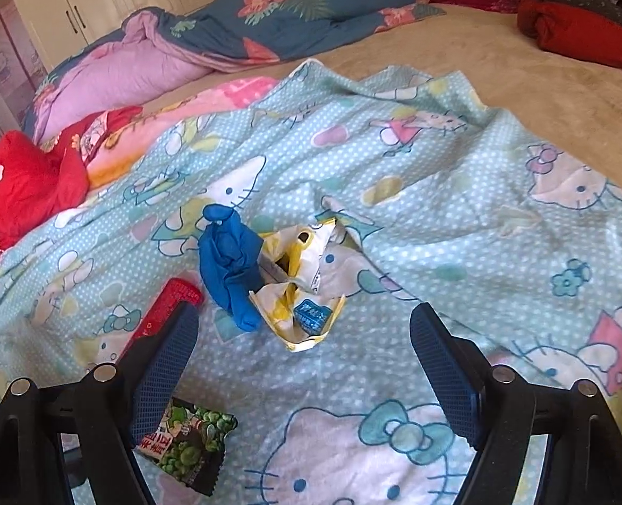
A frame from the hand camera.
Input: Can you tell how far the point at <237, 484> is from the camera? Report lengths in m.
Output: 0.136 meters
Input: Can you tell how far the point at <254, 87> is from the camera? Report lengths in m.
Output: 0.481 meters
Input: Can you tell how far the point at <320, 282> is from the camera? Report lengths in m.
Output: 0.216 meters
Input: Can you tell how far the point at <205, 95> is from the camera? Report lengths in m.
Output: 0.486 meters
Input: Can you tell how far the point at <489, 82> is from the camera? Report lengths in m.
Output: 0.360 meters
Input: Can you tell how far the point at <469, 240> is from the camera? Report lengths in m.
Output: 0.194 meters
